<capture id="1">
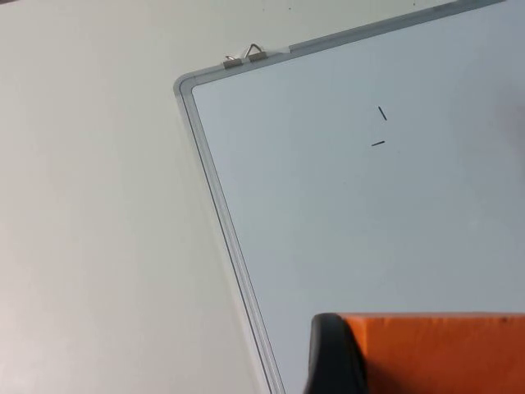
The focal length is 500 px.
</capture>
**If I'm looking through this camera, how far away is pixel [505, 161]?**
approx. 455 mm

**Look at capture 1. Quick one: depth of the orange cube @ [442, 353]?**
approx. 108 mm

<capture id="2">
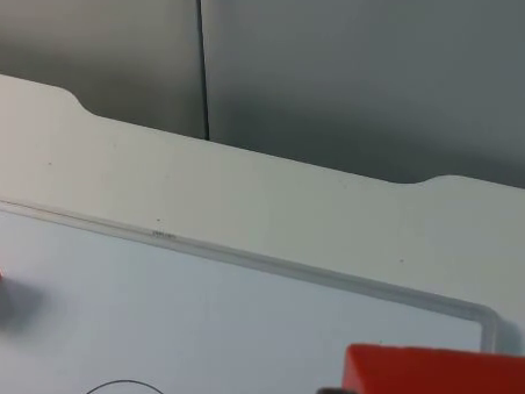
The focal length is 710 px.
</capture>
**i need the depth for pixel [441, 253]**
approx. 643 mm

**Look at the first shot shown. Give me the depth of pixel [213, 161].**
approx. 473 mm

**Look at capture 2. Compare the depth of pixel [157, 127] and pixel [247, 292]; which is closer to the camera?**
pixel [247, 292]

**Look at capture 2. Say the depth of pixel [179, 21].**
approx. 719 mm

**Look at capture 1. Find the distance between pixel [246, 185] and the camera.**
approx. 458 mm

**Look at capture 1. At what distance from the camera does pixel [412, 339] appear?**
approx. 108 mm

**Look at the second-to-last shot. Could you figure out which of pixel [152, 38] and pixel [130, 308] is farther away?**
pixel [152, 38]

